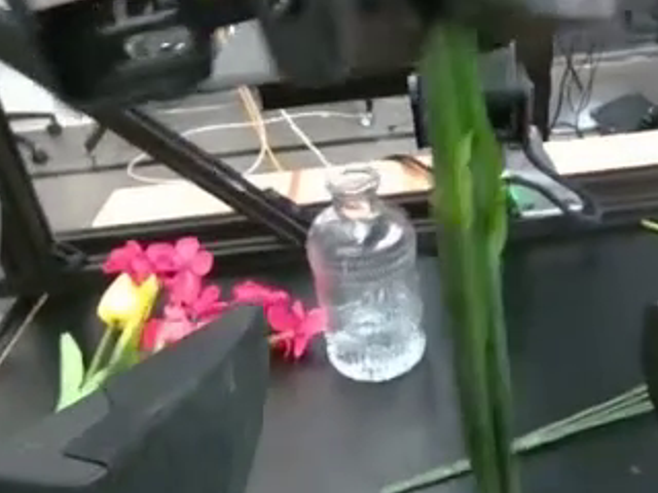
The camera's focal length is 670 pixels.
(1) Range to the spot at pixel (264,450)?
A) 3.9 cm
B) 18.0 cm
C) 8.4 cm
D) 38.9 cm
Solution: D
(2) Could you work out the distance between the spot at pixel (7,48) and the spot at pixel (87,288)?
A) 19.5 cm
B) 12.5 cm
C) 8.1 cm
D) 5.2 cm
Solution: A
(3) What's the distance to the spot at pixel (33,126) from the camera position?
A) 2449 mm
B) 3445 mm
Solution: B
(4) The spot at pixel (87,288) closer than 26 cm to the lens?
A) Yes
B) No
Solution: B
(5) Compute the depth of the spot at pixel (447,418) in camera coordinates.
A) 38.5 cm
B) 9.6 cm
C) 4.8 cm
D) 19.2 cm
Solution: A
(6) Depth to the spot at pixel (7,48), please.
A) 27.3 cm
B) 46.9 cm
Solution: B
